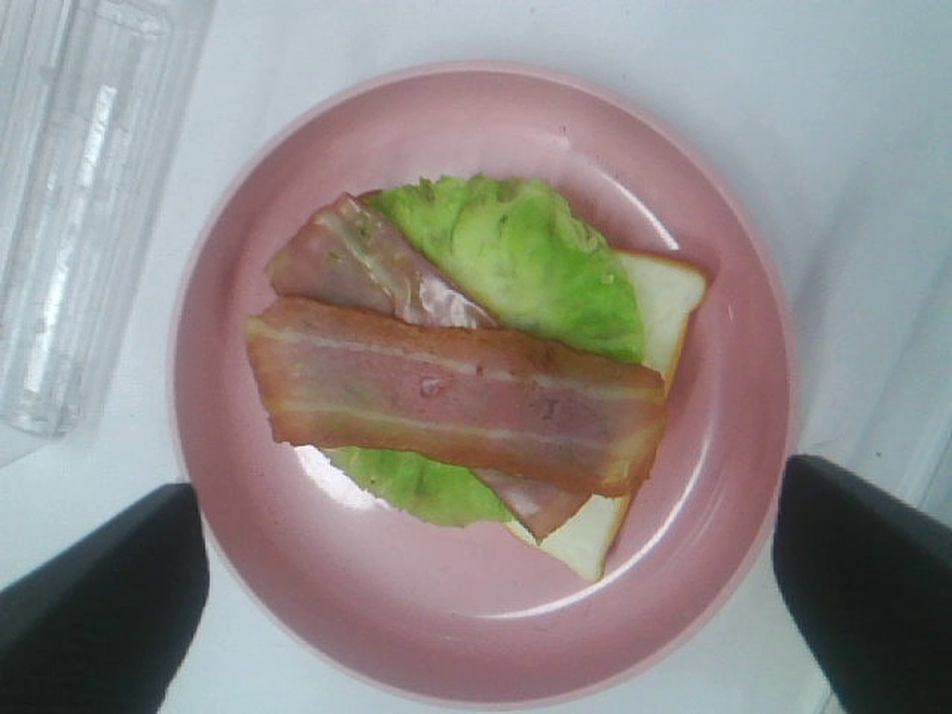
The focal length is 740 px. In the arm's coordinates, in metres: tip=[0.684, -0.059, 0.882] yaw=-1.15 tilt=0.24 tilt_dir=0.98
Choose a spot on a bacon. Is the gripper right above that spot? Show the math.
Bacon: at (513, 402)
Where the gripper would land: (513, 372)
Gap right in the picture ≈ 0.000 m
Gap up in the picture ≈ -0.009 m
Picture right, in the arm's axes = (cos(yaw), sin(yaw)) = (cos(-1.15), sin(-1.15)) = (0.408, -0.913)
Picture up, in the arm's axes = (-sin(yaw), cos(yaw)) = (0.913, 0.408)
Move = gap right × picture right + gap up × picture up = 0.000 × (0.408, -0.913) + (-0.009) × (0.913, 0.408) = (-0.008, -0.004) m
New position = tip + move = (0.684, -0.059) + (-0.008, -0.004) = (0.676, -0.063) m
Length of the move = √((-0.008)² + (-0.004)²) = 0.009 m
Lined up (within 0.02 m)? 0.009 < 0.02, so yes
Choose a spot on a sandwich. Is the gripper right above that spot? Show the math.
Sandwich: at (457, 338)
Where the gripper would land: (513, 372)
Gap right in the picture ≈ -0.017 m
Gap up in the picture ≈ 0.010 m
Picture right, in the arm's axes = (cos(yaw), sin(yaw)) = (cos(-1.15), sin(-1.15)) = (0.408, -0.913)
Picture up, in the arm's axes = (-sin(yaw), cos(yaw)) = (0.913, 0.408)
Move = gap right × picture right + gap up × picture up = -0.017 × (0.408, -0.913) + 0.010 × (0.913, 0.408) = (0.002, 0.020) m
New position = tip + move = (0.684, -0.059) + (0.002, 0.020) = (0.686, -0.039) m
Length of the move = √(0.002² + 0.020²) = 0.02010 m
Lined up (within 0.02 m)? 0.02010 ≥ 0.02, so no
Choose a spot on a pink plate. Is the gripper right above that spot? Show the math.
Pink plate: at (438, 613)
Where the gripper would land: (513, 372)
Gap right in the picture ≈ -0.028 m
Gap up in the picture ≈ -0.096 m
Picture right, in the arm's axes = (cos(yaw), sin(yaw)) = (cos(-1.15), sin(-1.15)) = (0.408, -0.913)
Picture up, in the arm's axes = (-sin(yaw), cos(yaw)) = (0.913, 0.408)
Move = gap right × picture right + gap up × picture up = -0.028 × (0.408, -0.913) + (-0.096) × (0.913, 0.408) = (-0.099, -0.014) m
New position = tip + move = (0.684, -0.059) + (-0.099, -0.014) = (0.585, -0.073) m
Length of the move = √((-0.099)² + (-0.014)²) = 0.100 m
Lined up (within 0.02 m)? 0.100 ≥ 0.02, so no
